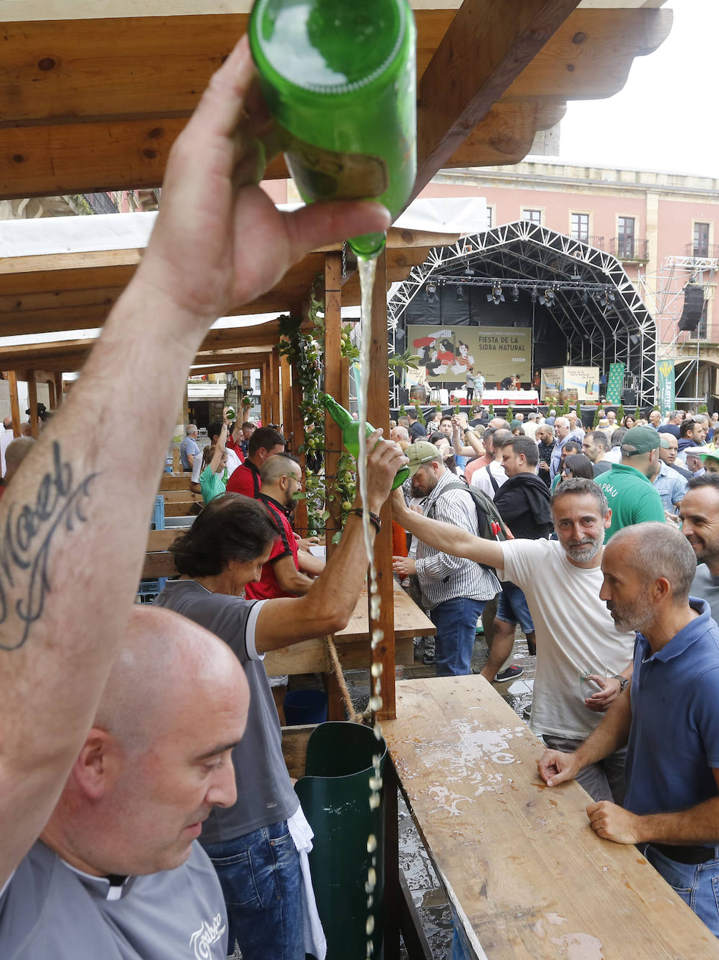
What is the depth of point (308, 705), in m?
4.230
